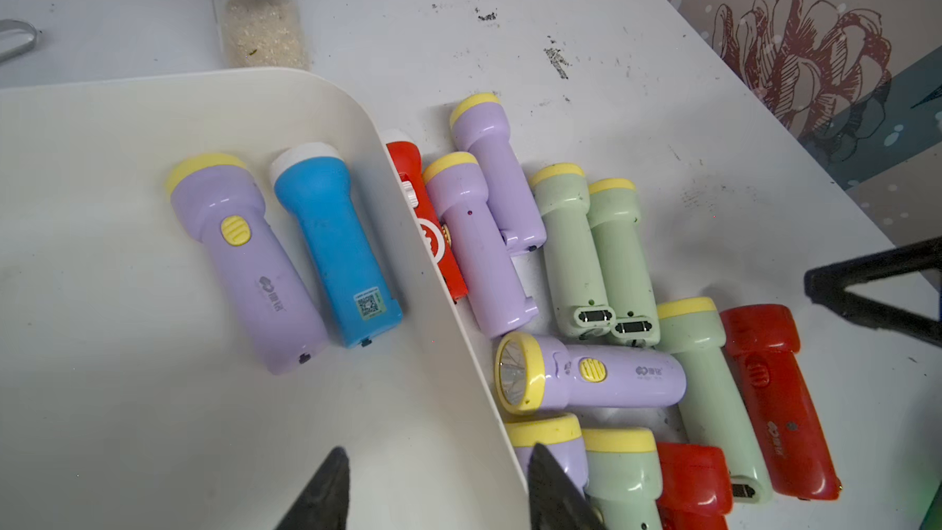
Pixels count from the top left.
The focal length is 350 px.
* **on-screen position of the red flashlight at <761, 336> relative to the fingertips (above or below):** above
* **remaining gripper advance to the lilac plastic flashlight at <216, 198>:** 12.3 cm
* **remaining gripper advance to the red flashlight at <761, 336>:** 14.4 cm
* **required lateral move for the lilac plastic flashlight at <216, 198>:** left
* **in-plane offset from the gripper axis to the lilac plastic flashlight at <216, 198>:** left by 12.0 cm, up by 2.8 cm
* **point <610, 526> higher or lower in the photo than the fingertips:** lower
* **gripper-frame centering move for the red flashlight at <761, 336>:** right by 23.9 cm, down by 7.7 cm
